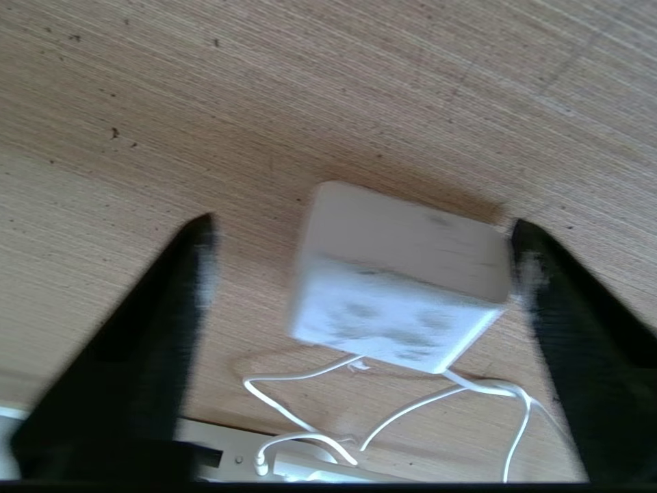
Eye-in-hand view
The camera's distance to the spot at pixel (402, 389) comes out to 0.203 meters.
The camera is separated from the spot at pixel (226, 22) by 0.093 meters.
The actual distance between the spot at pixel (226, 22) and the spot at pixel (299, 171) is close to 0.040 meters.
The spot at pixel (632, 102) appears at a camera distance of 0.094 meters.
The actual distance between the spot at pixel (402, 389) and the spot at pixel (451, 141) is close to 0.132 meters.
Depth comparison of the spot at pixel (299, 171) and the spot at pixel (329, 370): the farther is the spot at pixel (329, 370).
